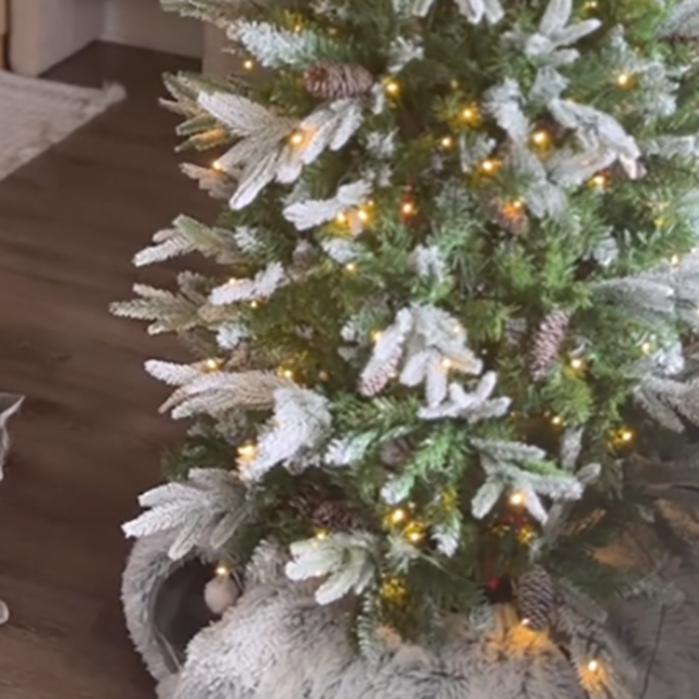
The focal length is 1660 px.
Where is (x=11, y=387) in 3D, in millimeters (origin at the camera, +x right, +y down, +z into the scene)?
(-525, 60, 2569)

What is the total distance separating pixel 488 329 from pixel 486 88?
0.23m

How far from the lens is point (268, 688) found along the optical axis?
1736mm

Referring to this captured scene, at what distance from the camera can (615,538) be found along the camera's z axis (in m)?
1.78

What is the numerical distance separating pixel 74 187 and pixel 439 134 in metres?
1.79

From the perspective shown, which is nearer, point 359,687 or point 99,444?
point 359,687

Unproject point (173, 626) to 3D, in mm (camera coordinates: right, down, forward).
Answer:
(-213, 334, 2001)

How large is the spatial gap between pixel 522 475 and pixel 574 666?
235 mm

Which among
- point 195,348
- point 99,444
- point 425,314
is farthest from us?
point 99,444

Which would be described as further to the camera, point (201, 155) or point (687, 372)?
point (201, 155)

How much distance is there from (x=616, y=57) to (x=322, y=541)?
1.85 feet

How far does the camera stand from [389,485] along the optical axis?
5.37 feet

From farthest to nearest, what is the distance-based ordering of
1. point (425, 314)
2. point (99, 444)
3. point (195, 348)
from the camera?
point (99, 444)
point (195, 348)
point (425, 314)

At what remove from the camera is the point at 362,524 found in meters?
1.74

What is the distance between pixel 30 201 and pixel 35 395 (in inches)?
28.5

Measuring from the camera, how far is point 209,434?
1910 millimetres

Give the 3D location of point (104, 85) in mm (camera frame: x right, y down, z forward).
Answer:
(-551, -593, 3711)

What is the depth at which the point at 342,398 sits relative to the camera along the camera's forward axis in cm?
166

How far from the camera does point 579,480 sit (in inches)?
66.0

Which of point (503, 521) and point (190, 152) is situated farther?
point (190, 152)

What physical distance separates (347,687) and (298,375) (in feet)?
1.07

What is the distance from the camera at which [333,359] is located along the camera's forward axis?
1.68m

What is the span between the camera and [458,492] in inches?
66.3
